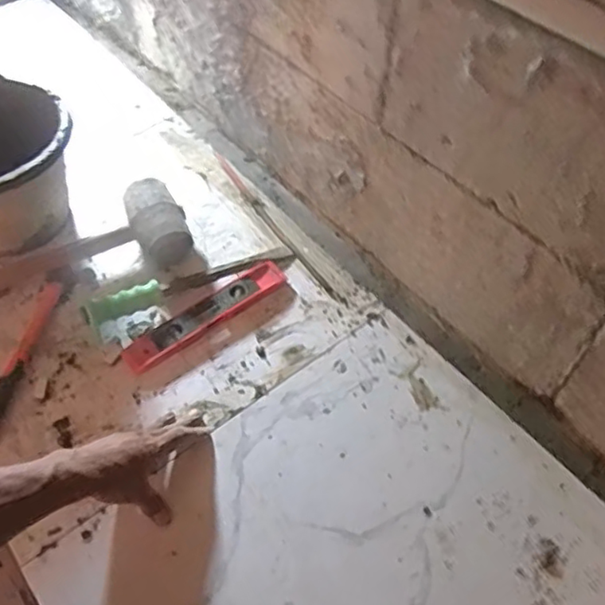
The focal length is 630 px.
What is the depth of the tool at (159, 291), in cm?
80.5
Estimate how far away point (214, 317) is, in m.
0.781
